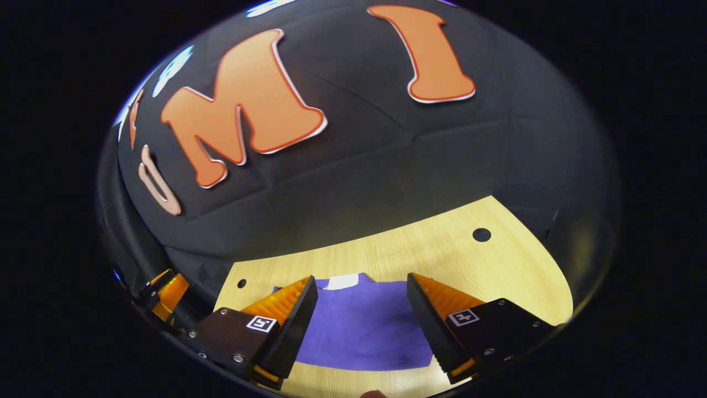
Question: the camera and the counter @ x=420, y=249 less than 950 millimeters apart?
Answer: yes

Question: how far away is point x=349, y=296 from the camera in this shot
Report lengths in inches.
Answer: approximately 14.8 inches

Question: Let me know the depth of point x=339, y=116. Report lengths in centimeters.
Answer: approximately 28.2 centimeters

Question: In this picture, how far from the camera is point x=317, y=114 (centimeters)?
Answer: approximately 27.3 centimeters

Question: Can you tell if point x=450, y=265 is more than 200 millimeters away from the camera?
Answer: yes

